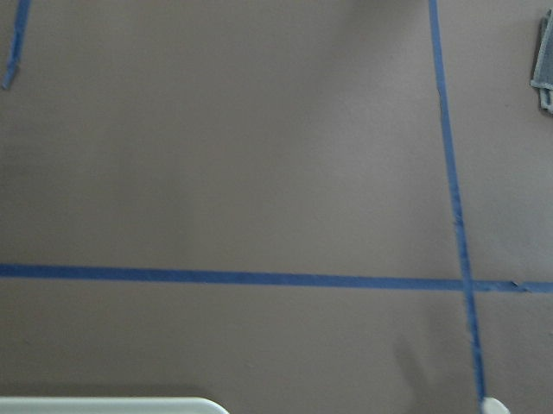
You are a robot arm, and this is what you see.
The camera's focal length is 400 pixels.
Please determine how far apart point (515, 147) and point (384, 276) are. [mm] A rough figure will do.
201 mm
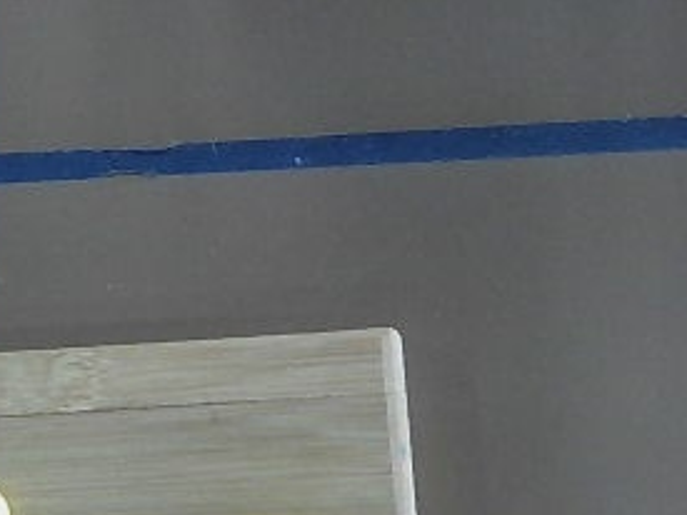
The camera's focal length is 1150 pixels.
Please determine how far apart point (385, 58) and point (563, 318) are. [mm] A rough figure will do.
96 mm
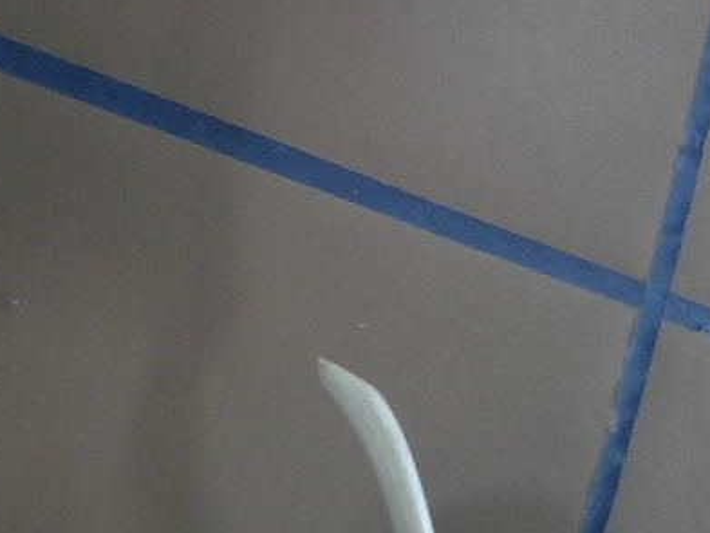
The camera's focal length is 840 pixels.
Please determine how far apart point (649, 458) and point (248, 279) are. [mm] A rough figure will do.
152 mm
